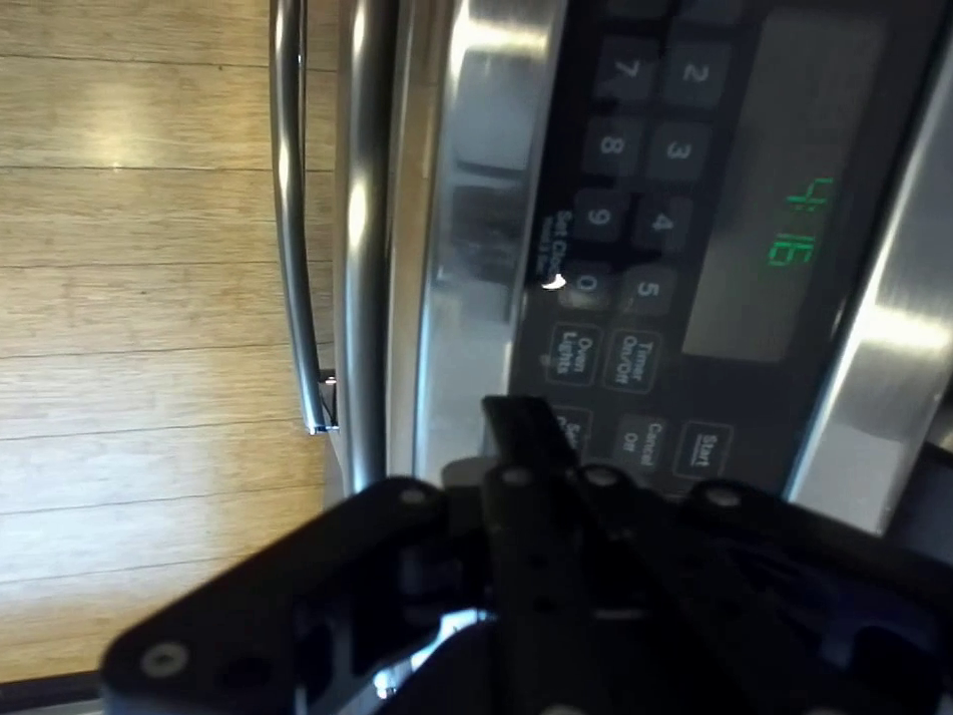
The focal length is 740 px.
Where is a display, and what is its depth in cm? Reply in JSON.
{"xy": [820, 46], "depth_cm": 18.0}
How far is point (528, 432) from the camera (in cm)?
14.6
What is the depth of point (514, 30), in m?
0.18
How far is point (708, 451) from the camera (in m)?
0.22
